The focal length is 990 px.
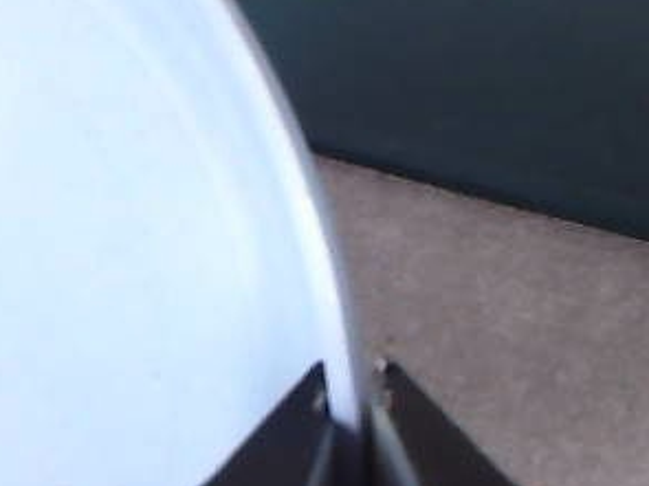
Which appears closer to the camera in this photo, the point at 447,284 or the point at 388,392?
the point at 388,392

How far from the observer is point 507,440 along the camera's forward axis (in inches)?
13.15

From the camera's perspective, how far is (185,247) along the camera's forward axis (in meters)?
0.159

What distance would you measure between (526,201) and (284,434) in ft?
0.850

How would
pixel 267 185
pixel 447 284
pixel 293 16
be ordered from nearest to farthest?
pixel 267 185 < pixel 447 284 < pixel 293 16

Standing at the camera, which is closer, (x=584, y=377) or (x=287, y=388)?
(x=287, y=388)

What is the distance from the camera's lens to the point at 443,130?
372 mm

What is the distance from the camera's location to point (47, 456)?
0.183 metres

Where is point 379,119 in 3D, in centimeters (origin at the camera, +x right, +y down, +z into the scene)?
(2.1, -4.8, 38.0)

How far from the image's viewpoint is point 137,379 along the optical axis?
0.558 ft

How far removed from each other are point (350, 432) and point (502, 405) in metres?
0.231

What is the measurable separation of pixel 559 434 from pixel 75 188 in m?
0.215

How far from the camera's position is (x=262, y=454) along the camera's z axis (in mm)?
103

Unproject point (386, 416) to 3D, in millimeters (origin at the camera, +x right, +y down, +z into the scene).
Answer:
(7, 20, 113)

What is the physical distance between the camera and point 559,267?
0.348 metres

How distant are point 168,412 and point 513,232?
214mm

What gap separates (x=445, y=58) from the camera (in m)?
0.381

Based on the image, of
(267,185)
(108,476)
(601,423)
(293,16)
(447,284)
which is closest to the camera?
(267,185)

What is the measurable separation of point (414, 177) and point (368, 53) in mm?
57

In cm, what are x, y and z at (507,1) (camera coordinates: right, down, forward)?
(7.1, -9.5, 38.2)

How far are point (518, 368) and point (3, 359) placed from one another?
20.2 cm

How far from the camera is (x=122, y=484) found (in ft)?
0.575

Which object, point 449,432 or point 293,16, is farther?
point 293,16
